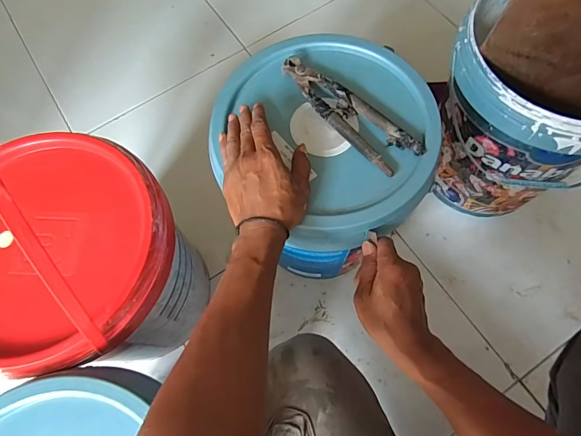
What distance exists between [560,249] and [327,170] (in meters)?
0.601

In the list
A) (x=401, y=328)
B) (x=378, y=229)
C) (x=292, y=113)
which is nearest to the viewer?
(x=401, y=328)

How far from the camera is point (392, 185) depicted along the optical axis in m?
0.490

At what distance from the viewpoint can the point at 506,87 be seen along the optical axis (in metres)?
0.522

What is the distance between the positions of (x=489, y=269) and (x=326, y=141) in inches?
19.78

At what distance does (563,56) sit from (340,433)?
0.539 meters

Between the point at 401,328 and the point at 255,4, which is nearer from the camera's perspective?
the point at 401,328

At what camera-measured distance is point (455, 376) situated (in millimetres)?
395

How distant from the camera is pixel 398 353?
0.414 meters

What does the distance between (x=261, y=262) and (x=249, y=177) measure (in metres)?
0.104

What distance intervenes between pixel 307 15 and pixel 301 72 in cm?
64.5

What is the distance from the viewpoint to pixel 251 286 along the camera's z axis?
14.52 inches

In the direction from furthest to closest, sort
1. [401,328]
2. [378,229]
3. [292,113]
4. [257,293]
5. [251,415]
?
[292,113]
[378,229]
[401,328]
[257,293]
[251,415]

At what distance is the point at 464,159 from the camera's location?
706 mm

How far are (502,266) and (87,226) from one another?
0.763m

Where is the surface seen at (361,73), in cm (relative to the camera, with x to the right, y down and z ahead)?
(10.1, -20.5, 55.2)

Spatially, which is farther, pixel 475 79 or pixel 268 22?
pixel 268 22

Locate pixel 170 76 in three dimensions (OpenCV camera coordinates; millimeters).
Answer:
(-309, -366, 1008)

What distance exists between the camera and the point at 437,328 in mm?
781

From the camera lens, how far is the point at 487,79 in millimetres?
539

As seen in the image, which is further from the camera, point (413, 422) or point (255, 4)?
point (255, 4)

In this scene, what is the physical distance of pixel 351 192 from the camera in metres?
0.500

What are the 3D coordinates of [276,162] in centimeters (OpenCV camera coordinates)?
(-1.6, -6.3, 44.0)
